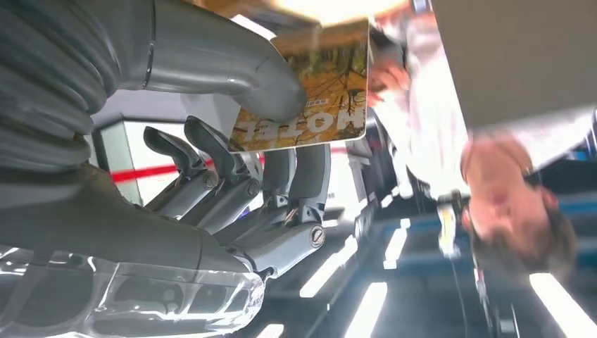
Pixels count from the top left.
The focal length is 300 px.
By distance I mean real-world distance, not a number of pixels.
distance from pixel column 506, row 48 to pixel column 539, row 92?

1.6 inches

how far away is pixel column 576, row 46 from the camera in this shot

7.9 inches

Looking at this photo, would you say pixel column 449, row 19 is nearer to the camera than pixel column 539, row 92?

no

